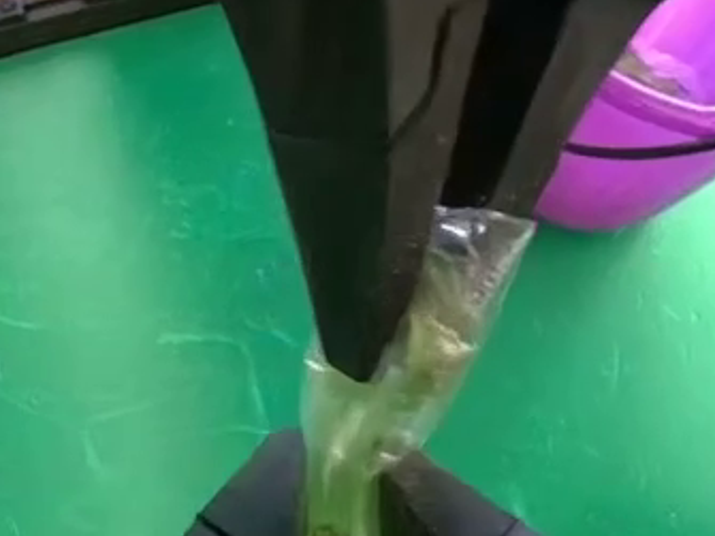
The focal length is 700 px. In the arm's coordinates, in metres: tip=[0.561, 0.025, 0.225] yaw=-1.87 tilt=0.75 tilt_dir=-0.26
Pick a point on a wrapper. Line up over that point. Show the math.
Wrapper: pixel (344, 462)
Spot straight below the gripper: (348, 471)
Gap right in the picture ~ -0.001 m
Gap up in the picture ~ 0.001 m
Picture right, in the arm's axes = (cos(yaw), sin(yaw)) = (cos(-1.87), sin(-1.87)) = (-0.295, -0.956)
Picture up, in the arm's axes = (-sin(yaw), cos(yaw)) = (0.956, -0.295)
Move = gap right * picture right + gap up * picture up = -0.001 * (-0.295, -0.956) + 0.001 * (0.956, -0.295) = (0.001, 0.001) m
Goal = tip + move = (0.561, 0.025) + (0.001, 0.001) = (0.562, 0.026) m
Distance to move = sqrt(0.001**2 + 0.001**2) = 0.001 m
Lined up already (within 0.02 m)? 0.001 < 0.02, so yes
